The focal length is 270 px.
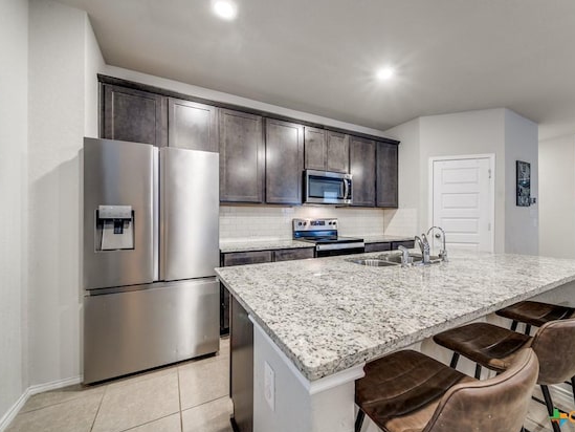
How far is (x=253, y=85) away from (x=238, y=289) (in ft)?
8.55

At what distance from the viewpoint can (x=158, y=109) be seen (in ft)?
8.84

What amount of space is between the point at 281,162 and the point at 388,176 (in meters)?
1.88

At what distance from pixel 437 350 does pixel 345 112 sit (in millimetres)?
3286

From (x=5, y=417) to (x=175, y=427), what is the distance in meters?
0.98

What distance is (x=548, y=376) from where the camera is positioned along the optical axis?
38.7 inches

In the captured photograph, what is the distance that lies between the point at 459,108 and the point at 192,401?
4.38 meters

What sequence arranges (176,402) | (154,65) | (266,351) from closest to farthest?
(266,351) → (176,402) → (154,65)

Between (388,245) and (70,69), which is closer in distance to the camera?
(70,69)

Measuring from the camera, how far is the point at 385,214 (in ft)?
15.0

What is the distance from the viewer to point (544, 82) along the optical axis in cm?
284

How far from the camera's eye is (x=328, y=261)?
195 cm

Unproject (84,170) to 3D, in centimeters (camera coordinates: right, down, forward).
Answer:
(-139, -31, 198)

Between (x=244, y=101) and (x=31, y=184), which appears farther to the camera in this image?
(x=244, y=101)

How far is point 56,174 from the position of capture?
2.00 meters

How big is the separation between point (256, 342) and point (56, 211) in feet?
5.90

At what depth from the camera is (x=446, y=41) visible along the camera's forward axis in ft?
7.32

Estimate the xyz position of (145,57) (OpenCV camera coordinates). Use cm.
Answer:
(-130, -146, 261)

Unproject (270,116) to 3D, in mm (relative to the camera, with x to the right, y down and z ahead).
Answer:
(-186, -1176, 3270)

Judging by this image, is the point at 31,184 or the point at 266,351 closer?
the point at 266,351

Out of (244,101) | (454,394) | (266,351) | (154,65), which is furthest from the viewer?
(244,101)

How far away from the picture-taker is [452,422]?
591mm

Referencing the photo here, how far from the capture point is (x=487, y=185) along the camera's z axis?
11.8 ft
